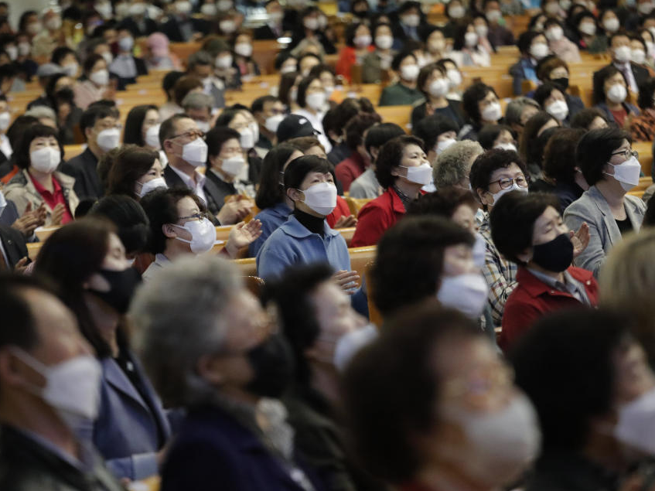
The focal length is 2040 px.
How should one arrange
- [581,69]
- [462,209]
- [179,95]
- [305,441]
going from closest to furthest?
1. [305,441]
2. [462,209]
3. [179,95]
4. [581,69]

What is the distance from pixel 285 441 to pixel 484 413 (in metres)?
0.85

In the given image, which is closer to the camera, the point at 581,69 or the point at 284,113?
the point at 284,113

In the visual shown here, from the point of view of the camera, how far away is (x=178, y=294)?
4.01m

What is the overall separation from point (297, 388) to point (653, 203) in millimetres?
2999

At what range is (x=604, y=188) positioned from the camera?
920 centimetres

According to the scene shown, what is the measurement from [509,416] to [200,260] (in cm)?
99

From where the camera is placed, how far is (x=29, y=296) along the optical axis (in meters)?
3.88

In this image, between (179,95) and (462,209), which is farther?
(179,95)

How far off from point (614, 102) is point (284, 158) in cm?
785

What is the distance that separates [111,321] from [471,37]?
1768cm

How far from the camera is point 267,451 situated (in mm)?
3935

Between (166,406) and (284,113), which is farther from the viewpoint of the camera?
(284,113)

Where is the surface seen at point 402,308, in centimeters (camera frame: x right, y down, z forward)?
(20, 16, 533)

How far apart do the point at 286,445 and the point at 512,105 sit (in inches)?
399

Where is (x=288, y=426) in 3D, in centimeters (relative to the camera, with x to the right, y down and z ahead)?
(-8, 38, 432)

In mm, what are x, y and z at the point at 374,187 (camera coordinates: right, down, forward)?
(280, -344, 12120)

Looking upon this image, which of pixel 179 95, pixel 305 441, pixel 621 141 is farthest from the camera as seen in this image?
pixel 179 95

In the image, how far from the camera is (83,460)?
13.1 ft

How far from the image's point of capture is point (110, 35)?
23.5 meters

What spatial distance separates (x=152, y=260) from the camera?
7850 millimetres

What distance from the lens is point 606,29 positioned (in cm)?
2497

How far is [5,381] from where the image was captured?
12.4 ft
